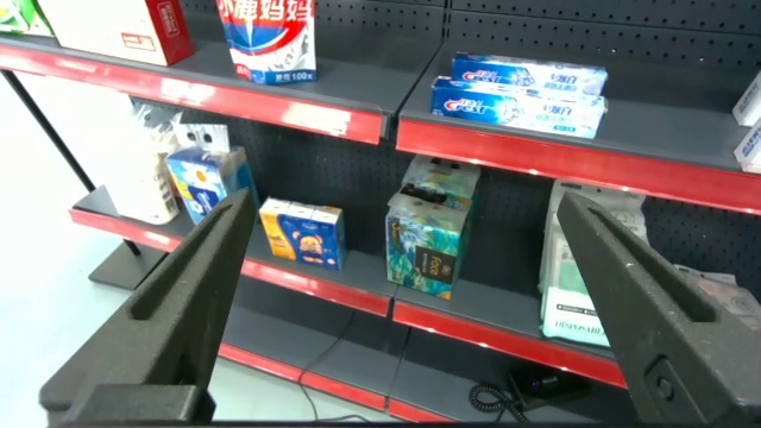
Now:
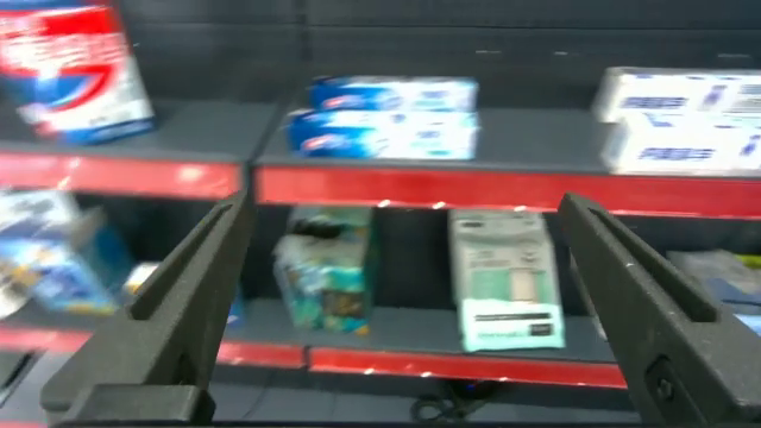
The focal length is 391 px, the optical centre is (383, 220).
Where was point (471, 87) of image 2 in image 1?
[601, 75]
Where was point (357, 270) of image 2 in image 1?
[455, 234]
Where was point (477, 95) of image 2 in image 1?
[605, 83]
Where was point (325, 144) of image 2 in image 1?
[463, 106]
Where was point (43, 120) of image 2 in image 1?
[242, 61]
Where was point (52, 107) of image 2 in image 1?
[251, 51]
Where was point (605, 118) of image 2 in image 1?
[745, 122]
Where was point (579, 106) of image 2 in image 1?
[720, 108]
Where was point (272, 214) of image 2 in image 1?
[379, 180]
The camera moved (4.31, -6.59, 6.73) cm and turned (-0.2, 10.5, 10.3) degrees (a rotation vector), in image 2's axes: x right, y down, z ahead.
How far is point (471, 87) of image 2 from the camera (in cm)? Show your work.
In image 1: (601, 75)
Lens distortion: small
Without the rotation = (601, 75) rotated by (0.2, -10.5, -10.3) degrees = (489, 56)
Parallax in y = 56 − 87 = -31 px
Pixels from centre = 56 − 220 = -164 px
Depth = (focal length × move down − pixels from centre × move ahead) / parallax = (391 × (-6.59) − (-164) × 6.73) / (-31) = (-2576.69 − (-1103.72)) / (-31) = -1472.97 / (-31) = 47.5 cm
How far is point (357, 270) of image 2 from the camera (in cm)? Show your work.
In image 1: (455, 234)
Lens distortion: small
Without the rotation = (455, 234) rotated by (0.2, -10.5, -10.3) degrees = (384, 226)
Parallax in y = 226 − 270 = -44 px
Pixels from centre = 226 − 220 = 6 px
Depth = (focal length × move down − pixels from centre × move ahead) / parallax = (391 × (-6.59) − 6 × 6.73) / (-44) = (-2576.69 − 40.38) / (-44) = -2617.07 / (-44) = 59.5 cm
